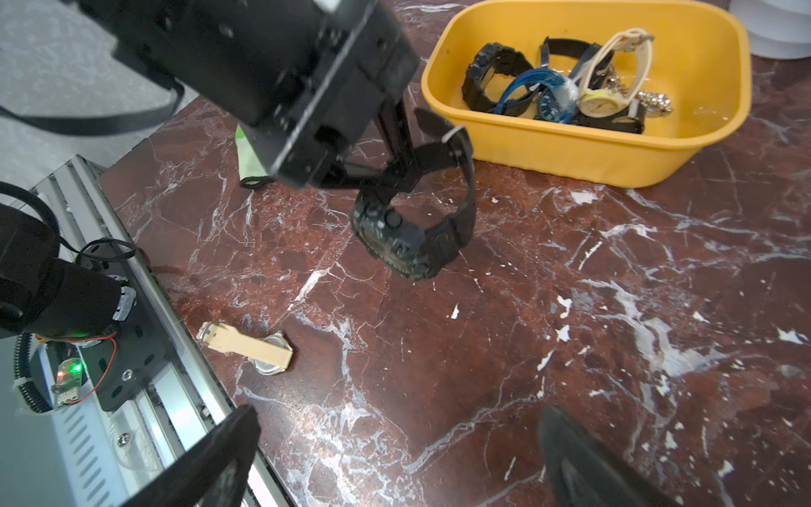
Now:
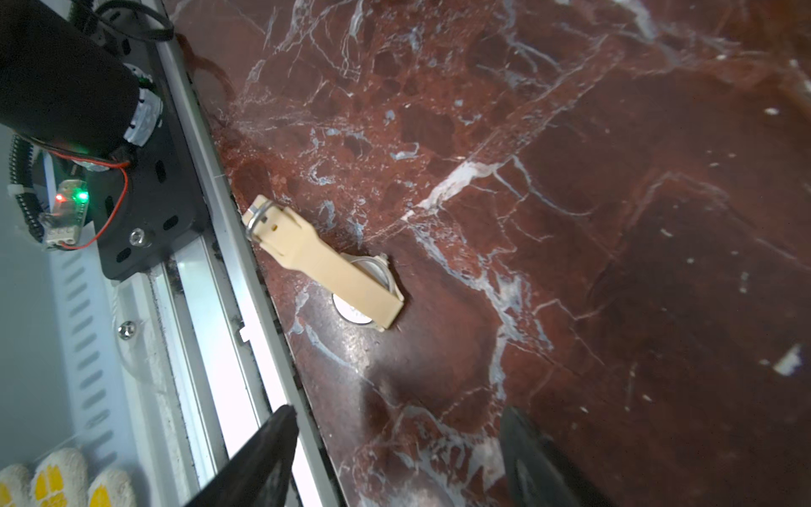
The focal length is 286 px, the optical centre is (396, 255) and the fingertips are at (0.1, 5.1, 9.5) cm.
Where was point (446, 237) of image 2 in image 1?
[311, 311]
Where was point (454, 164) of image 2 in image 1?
[309, 274]
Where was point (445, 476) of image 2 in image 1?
[330, 435]
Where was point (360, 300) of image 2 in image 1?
[267, 357]
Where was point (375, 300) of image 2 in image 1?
[277, 355]
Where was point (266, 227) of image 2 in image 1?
[210, 336]
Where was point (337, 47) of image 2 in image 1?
[240, 232]
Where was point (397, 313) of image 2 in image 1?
[290, 358]
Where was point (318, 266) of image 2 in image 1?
[241, 346]
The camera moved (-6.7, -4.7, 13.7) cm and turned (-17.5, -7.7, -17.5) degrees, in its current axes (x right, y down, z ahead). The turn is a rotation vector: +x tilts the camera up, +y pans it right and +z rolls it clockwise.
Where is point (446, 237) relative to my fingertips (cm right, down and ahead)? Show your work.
Same point in image 1: (311, 311)
Lens distortion: small
Without the rotation = (311, 311) rotated by (17.5, 7.7, 17.5) degrees = (352, 202)
Disparity in x = 352 - 446 = -94 px
Pixels from centre = 352 - 396 = -44 px
Depth = (focal length * move right - pixels from centre * move ahead) / disparity = (286 * (-6.7) - (-44) * 13.7) / (-94) = (-1916.2 - (-602.8)) / (-94) = -1313.4 / (-94) = 14.0 cm
Right of the camera = (x - centre x) * depth / focal length = (446 - 396) * 14.0 / 286 = 2.4 cm
Down from the camera = (y - centre y) * depth / focal length = (237 - 255) * 14.0 / 286 = -0.9 cm
Offset = (right, down, depth) - fingertips = (2.4, -0.9, 14.0) - (0.1, 5.1, 9.5) = (2.3, -6.0, 4.5) cm
Between the fingers? no
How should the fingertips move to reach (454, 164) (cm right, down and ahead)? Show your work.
Same point in image 1: (309, 274)
Lens distortion: small
Without the rotation = (309, 274) rotated by (17.5, 7.7, 17.5) degrees = (358, 165)
Disparity in x = 358 - 454 = -96 px
Pixels from centre = 358 - 396 = -38 px
Depth = (focal length * move right - pixels from centre * move ahead) / disparity = (286 * (-6.7) - (-38) * 13.7) / (-96) = (-1916.2 - (-520.6)) / (-96) = -1395.6 / (-96) = 14.5 cm
Right of the camera: about 3.0 cm
Down from the camera: about -4.3 cm
Offset = (right, down, depth) - fingertips = (3.0, -4.3, 14.5) - (0.1, 5.1, 9.5) = (2.9, -9.4, 5.0) cm
Between the fingers? no
